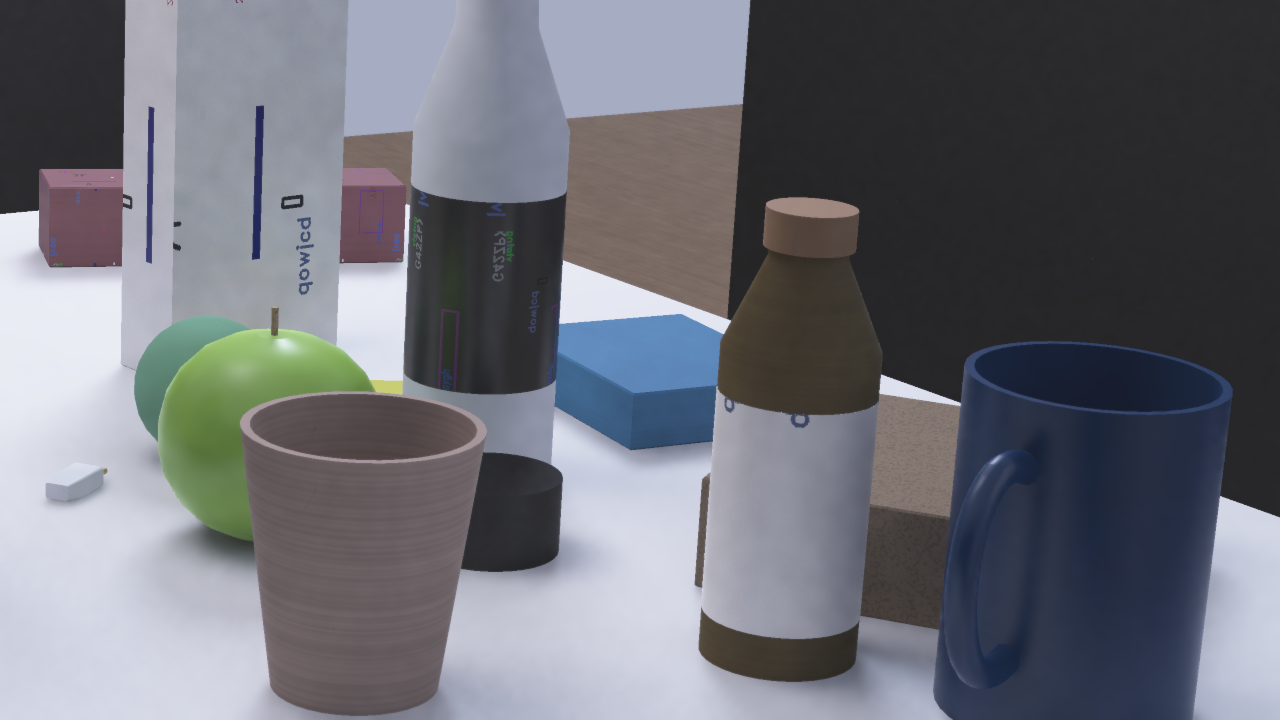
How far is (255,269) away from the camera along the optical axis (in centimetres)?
120.8

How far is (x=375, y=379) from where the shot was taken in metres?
1.220

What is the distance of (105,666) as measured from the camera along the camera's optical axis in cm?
88.3

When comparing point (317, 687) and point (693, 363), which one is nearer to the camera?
point (317, 687)

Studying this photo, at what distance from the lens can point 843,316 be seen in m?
0.884

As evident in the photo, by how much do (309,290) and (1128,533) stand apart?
495 millimetres

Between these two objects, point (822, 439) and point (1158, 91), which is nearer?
point (822, 439)

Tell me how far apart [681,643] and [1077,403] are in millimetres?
154

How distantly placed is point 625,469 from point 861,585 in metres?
0.216

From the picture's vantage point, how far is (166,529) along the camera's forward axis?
101.2 cm

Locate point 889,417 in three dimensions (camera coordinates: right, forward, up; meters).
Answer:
(0.095, 1.064, -0.022)

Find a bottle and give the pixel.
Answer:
[792,456]

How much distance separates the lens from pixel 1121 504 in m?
0.840

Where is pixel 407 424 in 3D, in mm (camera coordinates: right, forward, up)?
(-75, 893, -21)

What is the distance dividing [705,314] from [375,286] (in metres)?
0.165

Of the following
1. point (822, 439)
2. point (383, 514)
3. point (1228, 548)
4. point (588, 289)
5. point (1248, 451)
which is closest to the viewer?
point (383, 514)

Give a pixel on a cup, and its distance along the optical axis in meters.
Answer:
(359,542), 0.834 meters

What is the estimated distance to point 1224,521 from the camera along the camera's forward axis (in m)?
1.099

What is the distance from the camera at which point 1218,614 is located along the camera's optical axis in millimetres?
994
